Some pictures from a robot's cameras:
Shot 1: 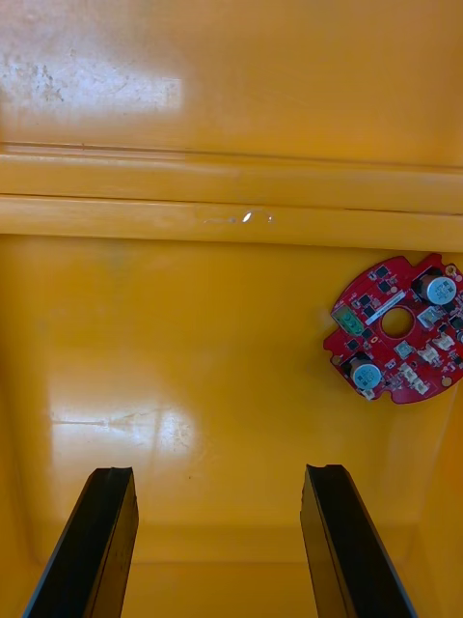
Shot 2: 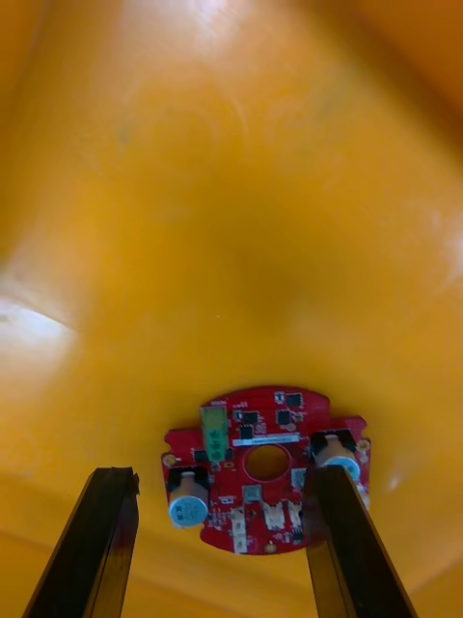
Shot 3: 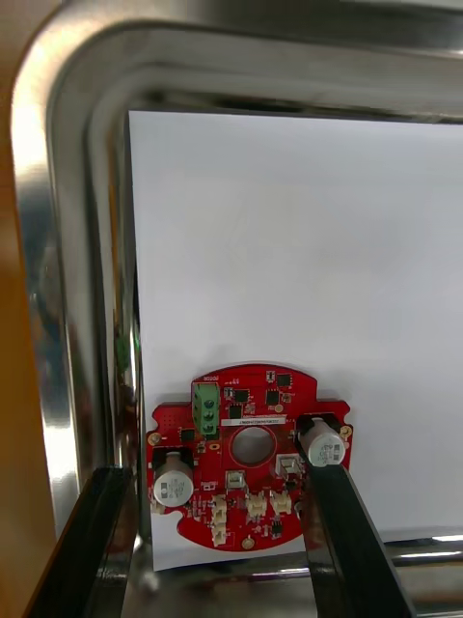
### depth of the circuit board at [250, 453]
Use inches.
6.7 inches

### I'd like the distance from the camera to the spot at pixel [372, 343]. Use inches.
6.5 inches

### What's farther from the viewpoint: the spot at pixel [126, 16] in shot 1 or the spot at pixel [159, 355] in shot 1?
the spot at pixel [159, 355] in shot 1

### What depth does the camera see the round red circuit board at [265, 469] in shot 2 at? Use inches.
6.8 inches

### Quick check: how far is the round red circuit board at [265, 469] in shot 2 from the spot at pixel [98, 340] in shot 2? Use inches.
3.7 inches

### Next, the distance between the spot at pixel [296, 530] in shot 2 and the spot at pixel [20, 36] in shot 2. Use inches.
8.4 inches

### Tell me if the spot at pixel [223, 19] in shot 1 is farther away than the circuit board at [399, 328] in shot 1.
no

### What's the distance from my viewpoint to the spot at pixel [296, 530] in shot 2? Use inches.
6.9 inches

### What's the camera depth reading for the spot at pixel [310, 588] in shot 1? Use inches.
11.4 inches

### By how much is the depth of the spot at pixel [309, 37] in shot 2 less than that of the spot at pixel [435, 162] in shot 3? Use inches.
1.4 inches

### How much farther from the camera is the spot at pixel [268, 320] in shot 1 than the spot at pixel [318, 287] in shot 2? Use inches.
3.7 inches

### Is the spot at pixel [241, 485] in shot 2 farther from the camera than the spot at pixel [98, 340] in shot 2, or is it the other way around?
the spot at pixel [241, 485] in shot 2

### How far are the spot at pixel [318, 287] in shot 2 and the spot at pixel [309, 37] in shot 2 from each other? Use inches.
3.1 inches

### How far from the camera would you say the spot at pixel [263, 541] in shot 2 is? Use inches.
7.0 inches

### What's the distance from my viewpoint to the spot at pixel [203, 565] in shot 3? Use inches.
7.5 inches

